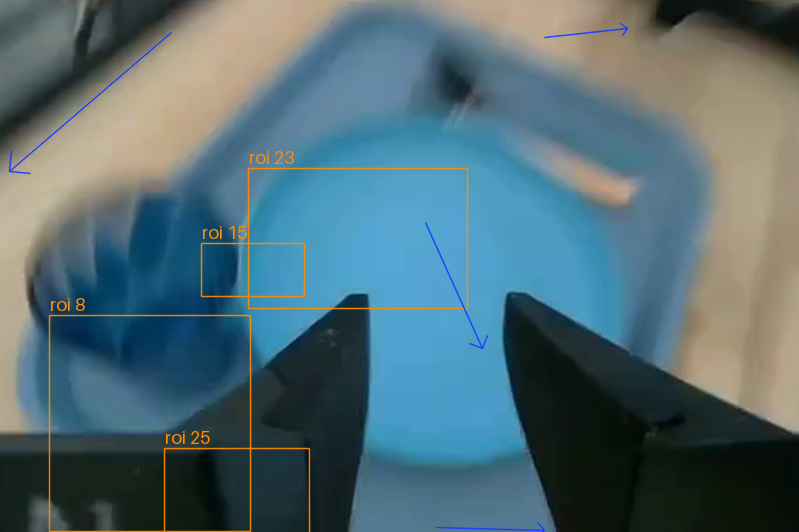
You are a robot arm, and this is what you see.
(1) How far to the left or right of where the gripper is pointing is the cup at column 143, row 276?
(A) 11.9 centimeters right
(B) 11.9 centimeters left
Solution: B
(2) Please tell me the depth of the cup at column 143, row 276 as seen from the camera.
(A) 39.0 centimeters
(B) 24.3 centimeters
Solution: B
